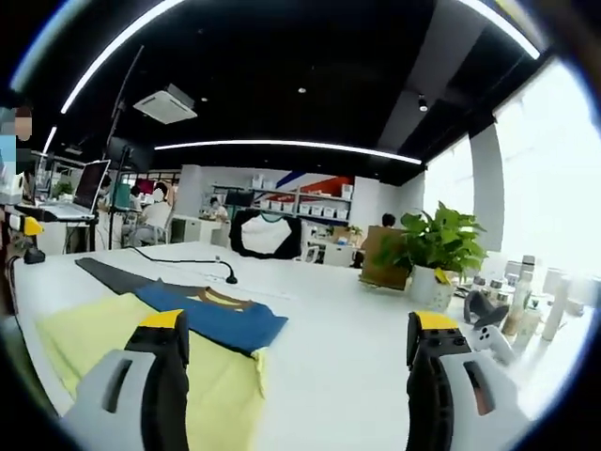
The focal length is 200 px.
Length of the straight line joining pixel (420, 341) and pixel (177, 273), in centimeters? 64.8cm
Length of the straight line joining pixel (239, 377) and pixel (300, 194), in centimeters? 527.1cm
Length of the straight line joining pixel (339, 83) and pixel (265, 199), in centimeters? 388.9cm
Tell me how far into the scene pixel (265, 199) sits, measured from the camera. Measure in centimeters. 551.3cm
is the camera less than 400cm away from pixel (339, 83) Yes
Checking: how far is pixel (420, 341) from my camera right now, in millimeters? 69mm
